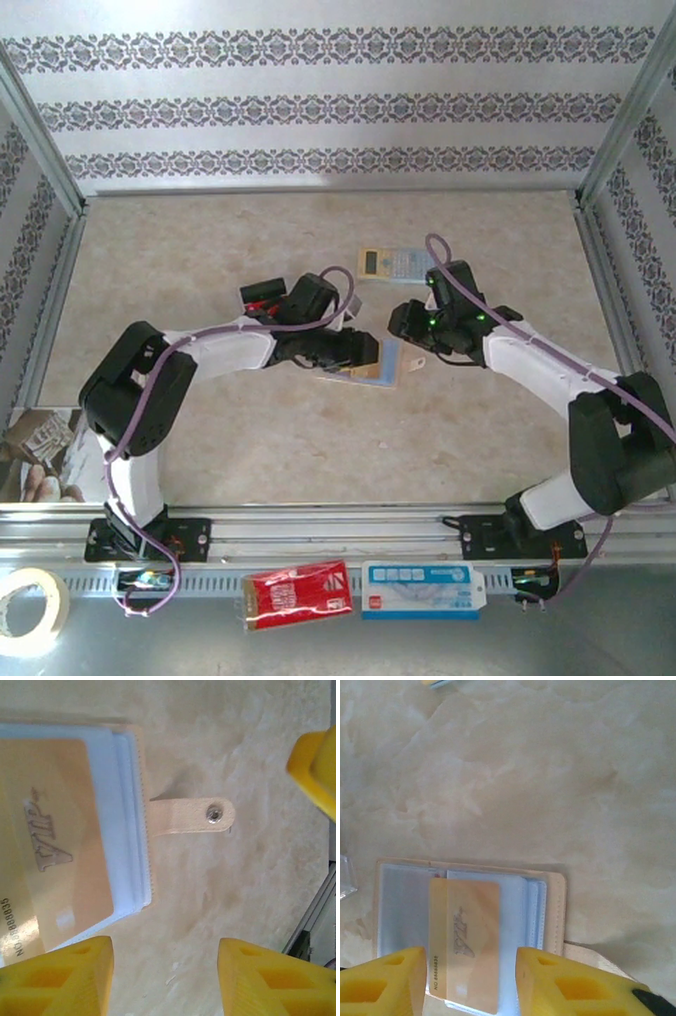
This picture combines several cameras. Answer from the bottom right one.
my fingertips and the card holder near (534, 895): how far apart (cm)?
8.3

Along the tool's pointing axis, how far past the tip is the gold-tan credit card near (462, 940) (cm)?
7.7

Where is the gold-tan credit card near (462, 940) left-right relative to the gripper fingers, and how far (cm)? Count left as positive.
+0.5

